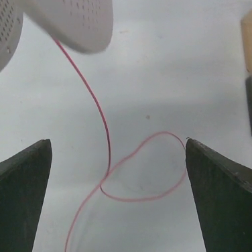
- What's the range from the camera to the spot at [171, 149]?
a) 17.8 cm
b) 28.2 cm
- b) 28.2 cm
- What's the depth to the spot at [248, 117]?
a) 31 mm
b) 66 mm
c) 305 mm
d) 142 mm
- c) 305 mm
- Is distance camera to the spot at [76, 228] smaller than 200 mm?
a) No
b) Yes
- a) No
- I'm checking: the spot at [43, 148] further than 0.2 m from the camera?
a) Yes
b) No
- b) No
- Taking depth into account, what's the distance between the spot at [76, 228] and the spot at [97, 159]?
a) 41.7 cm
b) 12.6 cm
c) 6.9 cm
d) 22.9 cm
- c) 6.9 cm
